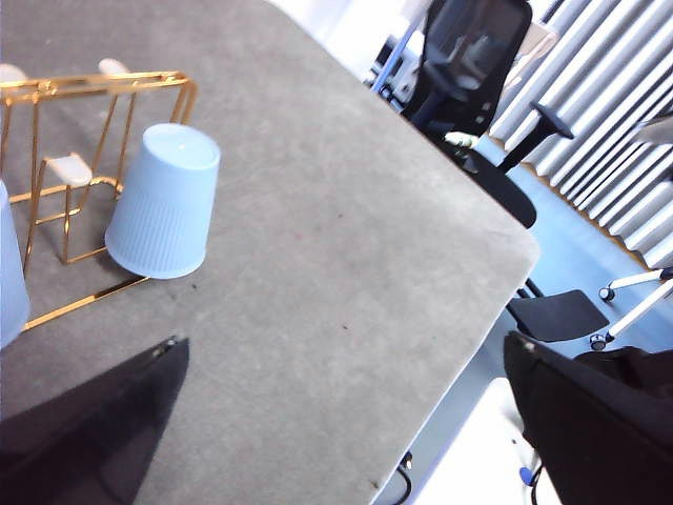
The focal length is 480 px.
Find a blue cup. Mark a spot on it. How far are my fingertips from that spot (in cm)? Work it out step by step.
Where the fingertips would meet: at (348, 368), depth ~ 12.3 cm
Blue cup: at (158, 230), depth ~ 37.0 cm
Forward = object depth - fingertip depth = 37.0 - 12.3 = 24.7 cm
Right of the fingertips ~ -14.5 cm
Down from the fingertips ~ -4.7 cm
Total distance = sqrt(forward**2 + right**2 + down**2) = sqrt(24.7**2 + (-14.5)**2 + (-4.7)**2) = 29.0 cm
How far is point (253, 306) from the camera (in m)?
0.482
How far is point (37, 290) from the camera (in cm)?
39.2
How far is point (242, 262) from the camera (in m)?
0.514
